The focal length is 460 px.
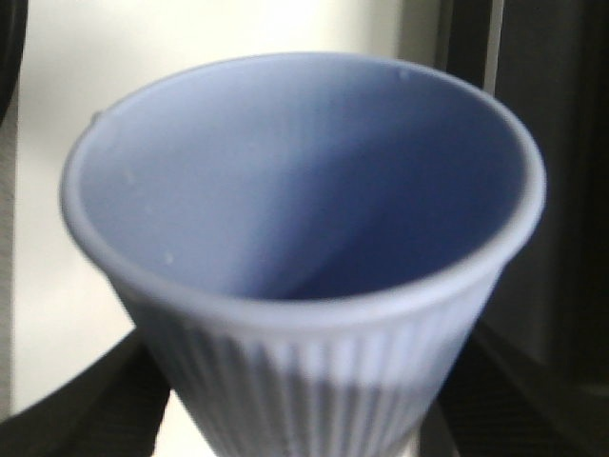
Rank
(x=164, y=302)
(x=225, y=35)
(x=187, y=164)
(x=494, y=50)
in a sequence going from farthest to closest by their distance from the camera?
(x=225, y=35)
(x=494, y=50)
(x=187, y=164)
(x=164, y=302)

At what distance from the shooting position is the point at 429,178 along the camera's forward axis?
121mm

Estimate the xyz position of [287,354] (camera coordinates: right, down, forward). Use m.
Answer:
(-0.003, 0.019, 0.067)

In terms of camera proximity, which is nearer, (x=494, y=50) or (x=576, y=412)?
(x=576, y=412)

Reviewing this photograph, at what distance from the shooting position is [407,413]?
0.301 ft

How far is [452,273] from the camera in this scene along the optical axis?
65mm

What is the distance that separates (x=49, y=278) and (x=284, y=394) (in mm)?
367

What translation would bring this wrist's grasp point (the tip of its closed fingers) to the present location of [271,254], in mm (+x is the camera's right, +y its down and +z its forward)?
(-12, -20, 31)

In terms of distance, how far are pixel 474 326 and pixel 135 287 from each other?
0.069 metres

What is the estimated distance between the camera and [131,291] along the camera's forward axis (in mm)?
67

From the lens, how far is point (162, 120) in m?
0.111

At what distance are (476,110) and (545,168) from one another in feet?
0.713

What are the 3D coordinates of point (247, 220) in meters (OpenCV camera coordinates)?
(-0.018, 0.001, 0.141)

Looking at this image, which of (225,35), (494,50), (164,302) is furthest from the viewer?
(225,35)

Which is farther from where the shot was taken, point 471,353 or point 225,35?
point 225,35

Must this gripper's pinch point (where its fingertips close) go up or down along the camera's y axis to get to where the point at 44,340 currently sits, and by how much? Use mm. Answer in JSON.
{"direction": "down", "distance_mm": 68}

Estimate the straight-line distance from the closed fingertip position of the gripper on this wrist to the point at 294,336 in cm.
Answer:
5.6

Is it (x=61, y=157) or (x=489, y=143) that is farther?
(x=61, y=157)

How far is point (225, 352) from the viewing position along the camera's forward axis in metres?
0.068

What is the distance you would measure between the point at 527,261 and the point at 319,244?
0.661 ft

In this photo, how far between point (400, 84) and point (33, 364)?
39.5 centimetres

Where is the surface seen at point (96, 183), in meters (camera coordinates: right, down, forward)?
(-0.041, -0.007, 0.090)

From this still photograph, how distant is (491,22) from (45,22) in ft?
1.064

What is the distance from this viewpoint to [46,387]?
1.273ft

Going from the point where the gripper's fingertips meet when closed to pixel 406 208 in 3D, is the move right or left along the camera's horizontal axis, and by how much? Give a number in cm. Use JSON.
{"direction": "right", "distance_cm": 2.7}

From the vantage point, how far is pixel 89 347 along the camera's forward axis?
1.251 feet

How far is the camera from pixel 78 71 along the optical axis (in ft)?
1.191
